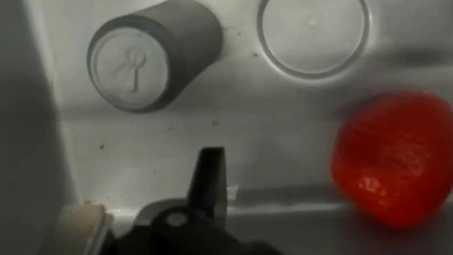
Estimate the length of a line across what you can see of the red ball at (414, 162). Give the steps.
Actual span: about 4.2 cm
Opposite edges: (350, 118), (452, 189)
Span in pixels = sqrt((452 - 350)^2 + (189 - 118)^2) = 124 px
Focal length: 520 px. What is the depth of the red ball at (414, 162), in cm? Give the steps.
Distance = focal length * actual span / span in pixels = 520 * 4.2 / 124 = 17.6 cm
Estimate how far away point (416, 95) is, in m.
0.188
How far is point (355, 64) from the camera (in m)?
0.197
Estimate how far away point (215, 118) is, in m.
0.207
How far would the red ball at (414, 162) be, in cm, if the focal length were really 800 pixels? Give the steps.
Distance = focal length * actual span / span in pixels = 800 * 4.2 / 124 = 27.1 cm
